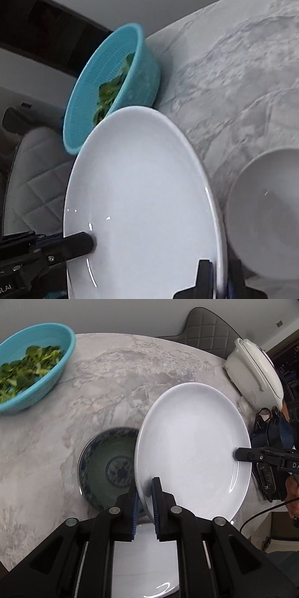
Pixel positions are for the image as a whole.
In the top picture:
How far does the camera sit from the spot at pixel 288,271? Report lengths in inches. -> 6.8 in.
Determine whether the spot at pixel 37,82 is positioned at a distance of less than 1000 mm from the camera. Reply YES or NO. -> NO.
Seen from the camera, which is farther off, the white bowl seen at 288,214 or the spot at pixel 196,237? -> The white bowl seen at 288,214.
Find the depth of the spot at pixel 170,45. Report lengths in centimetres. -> 49.4 cm.
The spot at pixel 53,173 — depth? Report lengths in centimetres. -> 84.4 cm.
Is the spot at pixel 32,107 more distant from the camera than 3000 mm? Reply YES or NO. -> NO.
